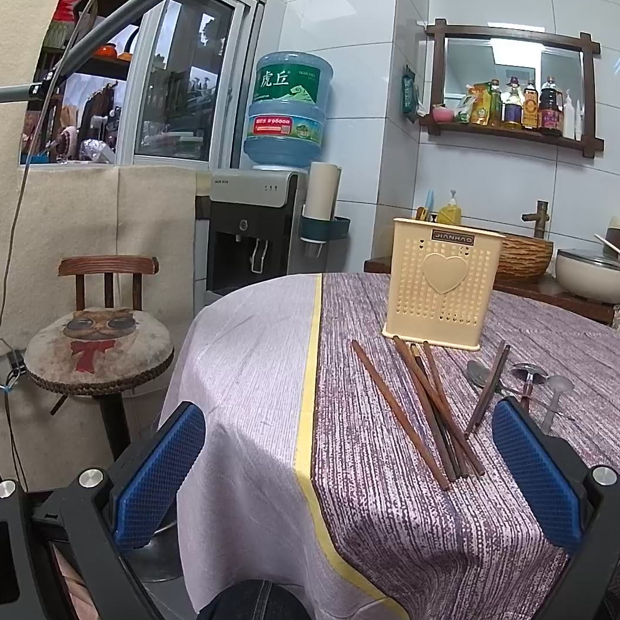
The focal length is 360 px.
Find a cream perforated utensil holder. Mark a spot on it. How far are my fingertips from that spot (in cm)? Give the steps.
Where the fingertips would meet: pixel (347, 393), depth ≈ 13.1 cm
Cream perforated utensil holder: pixel (442, 273), depth ≈ 43.0 cm
Forward = object depth - fingertip depth = 43.0 - 13.1 = 29.9 cm
Right of the fingertips ≈ 11.7 cm
Down from the fingertips ≈ -6.8 cm
Total distance = sqrt(forward^2 + right^2 + down^2) = sqrt(29.9^2 + 11.7^2 + (-6.8)^2) = 32.8 cm
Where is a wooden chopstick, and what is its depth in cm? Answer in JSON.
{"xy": [362, 355], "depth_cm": 39.5}
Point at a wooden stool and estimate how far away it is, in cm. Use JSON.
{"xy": [105, 352], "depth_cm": 51.6}
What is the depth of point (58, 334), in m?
0.54
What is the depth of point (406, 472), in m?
0.22
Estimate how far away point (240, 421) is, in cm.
25.3
